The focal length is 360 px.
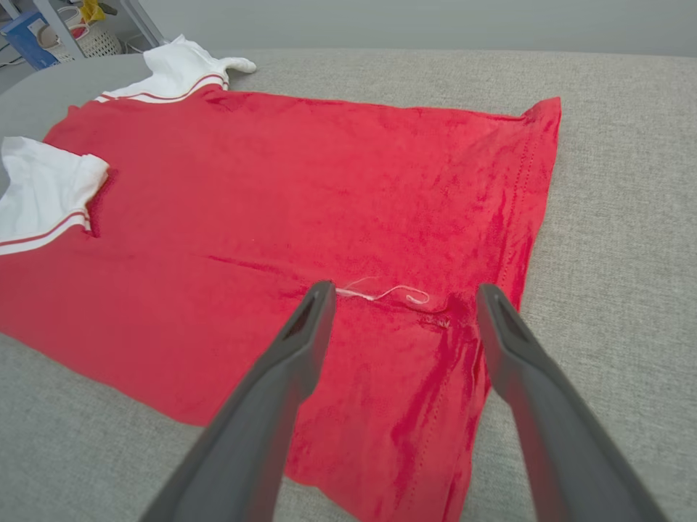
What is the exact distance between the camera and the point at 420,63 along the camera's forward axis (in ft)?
0.984

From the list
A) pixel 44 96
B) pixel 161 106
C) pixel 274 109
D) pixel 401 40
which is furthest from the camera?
pixel 401 40

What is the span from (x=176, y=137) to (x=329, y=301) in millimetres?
283

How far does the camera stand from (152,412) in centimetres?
19.9

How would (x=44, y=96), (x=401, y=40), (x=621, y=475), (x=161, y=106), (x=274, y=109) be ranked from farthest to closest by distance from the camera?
(x=401, y=40) → (x=44, y=96) → (x=161, y=106) → (x=274, y=109) → (x=621, y=475)

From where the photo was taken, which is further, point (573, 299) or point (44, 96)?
point (44, 96)

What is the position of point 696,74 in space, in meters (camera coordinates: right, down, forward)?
(0.253, -0.137, 0.222)

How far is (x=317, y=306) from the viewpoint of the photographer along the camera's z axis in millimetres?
92

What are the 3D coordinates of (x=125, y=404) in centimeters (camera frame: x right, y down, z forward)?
(-12.1, 7.8, 20.6)

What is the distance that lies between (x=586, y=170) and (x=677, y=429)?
142 millimetres

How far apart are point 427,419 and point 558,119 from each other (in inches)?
7.49

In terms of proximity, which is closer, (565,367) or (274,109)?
(565,367)

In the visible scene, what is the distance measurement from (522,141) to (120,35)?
185.1cm

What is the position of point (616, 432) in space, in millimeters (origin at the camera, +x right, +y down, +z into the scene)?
(109, 71, 132)

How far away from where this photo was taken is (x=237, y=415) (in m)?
0.065

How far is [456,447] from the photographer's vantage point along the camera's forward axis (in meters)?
0.144

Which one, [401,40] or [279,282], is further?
[401,40]

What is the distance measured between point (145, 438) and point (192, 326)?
0.060m

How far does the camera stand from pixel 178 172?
0.288 meters

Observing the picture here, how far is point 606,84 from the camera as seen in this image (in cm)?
23.3

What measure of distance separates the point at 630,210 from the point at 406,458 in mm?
172

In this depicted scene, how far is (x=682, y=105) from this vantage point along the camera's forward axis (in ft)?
0.676

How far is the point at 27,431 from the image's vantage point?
221mm
